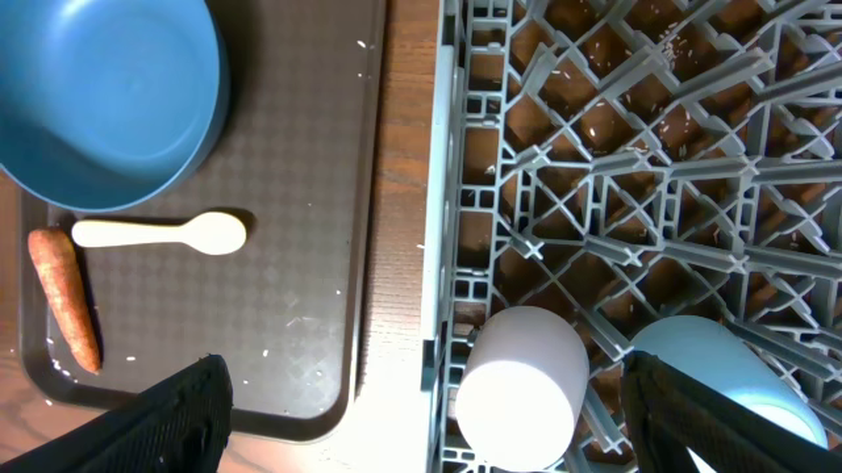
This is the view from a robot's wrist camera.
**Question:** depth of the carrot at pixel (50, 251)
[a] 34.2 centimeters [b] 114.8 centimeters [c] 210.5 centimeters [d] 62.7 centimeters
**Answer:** a

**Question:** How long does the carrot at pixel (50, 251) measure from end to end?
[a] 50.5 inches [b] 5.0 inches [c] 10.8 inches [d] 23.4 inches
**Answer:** b

